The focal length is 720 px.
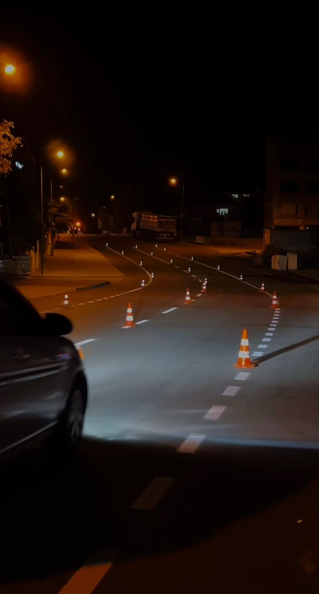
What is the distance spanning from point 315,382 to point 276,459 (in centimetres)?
452

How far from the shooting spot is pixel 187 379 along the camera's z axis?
435 inches

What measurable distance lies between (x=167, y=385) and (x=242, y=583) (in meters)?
6.44

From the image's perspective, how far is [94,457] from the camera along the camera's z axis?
21.8 feet

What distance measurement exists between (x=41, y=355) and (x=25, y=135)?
3066 inches

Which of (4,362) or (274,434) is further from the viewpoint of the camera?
(274,434)

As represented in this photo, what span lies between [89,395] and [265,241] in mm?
67168

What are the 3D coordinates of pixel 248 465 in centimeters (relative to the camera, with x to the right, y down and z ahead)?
(79, 151, 641)

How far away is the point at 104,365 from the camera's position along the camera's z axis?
12398 millimetres

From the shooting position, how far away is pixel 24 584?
3990 mm

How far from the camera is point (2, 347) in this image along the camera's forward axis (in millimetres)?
4777

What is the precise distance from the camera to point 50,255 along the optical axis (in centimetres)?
6412

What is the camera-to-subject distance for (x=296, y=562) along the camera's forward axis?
4.38 m

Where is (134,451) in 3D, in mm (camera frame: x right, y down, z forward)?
(-241, 1480, 6863)

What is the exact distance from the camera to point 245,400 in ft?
31.1

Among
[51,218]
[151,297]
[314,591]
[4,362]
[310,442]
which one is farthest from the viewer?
[51,218]

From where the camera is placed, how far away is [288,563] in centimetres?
437

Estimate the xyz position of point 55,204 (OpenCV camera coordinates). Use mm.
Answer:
(-9435, -8402, 65250)

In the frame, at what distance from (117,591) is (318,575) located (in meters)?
1.18

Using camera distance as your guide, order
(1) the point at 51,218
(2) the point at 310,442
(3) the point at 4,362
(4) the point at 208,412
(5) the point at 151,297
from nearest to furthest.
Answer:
(3) the point at 4,362 < (2) the point at 310,442 < (4) the point at 208,412 < (5) the point at 151,297 < (1) the point at 51,218

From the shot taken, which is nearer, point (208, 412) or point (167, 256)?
point (208, 412)

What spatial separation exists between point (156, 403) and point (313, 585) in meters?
5.20

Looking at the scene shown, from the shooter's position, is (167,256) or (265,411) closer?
(265,411)
